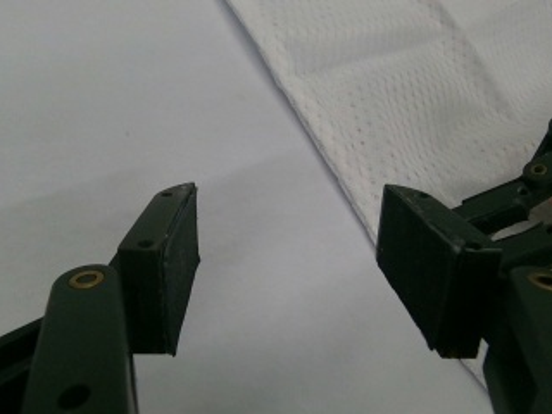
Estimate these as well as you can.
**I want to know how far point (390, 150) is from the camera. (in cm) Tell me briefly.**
Along the camera's viewing axis, point (390, 150) is 19.6 cm out.

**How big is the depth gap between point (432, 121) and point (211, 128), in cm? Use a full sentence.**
Relative to the camera, point (432, 121) is deeper than point (211, 128) by 4.9 cm.

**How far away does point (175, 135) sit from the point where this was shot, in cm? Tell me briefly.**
Along the camera's viewing axis, point (175, 135) is 15.9 cm out.

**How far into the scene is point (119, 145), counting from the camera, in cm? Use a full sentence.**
The distance between the camera and point (119, 145) comes out to 14.9 cm.

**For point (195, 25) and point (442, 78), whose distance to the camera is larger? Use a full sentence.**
Checking point (195, 25) against point (442, 78), the farther from the camera turns out to be point (442, 78).

